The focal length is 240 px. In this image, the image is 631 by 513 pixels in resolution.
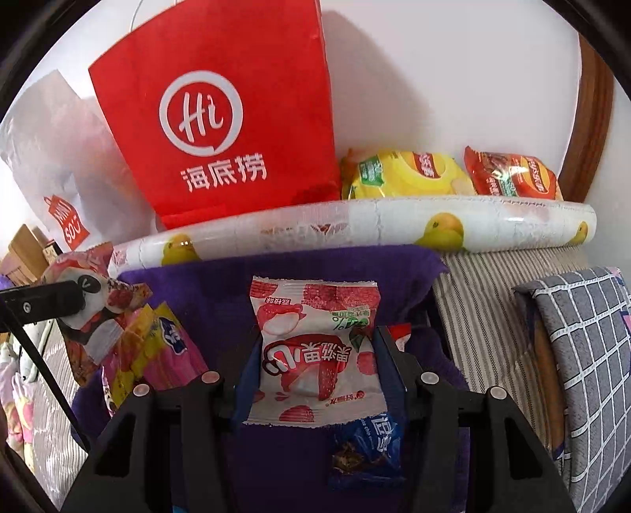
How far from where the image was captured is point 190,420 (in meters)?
0.053

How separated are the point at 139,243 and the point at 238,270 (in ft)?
0.424

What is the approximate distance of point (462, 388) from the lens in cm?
11.7

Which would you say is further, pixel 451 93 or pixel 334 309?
pixel 451 93

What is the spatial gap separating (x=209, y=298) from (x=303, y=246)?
0.349ft

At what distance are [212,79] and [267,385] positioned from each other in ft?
0.704

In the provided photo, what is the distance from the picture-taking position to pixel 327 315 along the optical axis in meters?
0.108

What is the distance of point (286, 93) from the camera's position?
0.153 metres

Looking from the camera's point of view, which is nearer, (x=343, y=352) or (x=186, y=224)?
(x=343, y=352)

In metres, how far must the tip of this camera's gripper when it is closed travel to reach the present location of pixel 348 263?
0.082

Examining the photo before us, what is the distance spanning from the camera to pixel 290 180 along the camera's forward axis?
219 millimetres

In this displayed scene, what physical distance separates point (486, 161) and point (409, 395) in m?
0.329

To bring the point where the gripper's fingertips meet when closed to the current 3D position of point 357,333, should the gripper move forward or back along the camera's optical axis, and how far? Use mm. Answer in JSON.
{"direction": "back", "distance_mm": 19}

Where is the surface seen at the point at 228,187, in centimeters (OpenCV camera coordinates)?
(-9.3, -8.2, 22.4)

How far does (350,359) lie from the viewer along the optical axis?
0.105 metres

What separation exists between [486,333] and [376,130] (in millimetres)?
275

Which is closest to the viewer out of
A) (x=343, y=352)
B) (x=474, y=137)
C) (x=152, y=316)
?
(x=343, y=352)

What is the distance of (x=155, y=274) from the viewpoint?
216 millimetres

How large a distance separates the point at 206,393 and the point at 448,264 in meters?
0.236

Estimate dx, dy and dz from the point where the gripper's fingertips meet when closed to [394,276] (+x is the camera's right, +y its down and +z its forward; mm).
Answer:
(57, -30, 54)

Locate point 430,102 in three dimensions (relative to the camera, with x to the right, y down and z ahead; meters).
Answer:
(0.147, -0.222, 0.242)

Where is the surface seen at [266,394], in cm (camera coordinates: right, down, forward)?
(-2.4, 5.5, 9.5)

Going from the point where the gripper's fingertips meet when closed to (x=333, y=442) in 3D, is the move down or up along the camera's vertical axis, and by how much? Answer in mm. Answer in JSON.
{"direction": "down", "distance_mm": 74}

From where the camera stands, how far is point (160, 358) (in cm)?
14.0

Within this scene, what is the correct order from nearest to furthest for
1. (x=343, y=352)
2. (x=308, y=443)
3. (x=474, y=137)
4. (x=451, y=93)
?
(x=343, y=352), (x=308, y=443), (x=451, y=93), (x=474, y=137)

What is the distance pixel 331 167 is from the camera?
21.4 cm
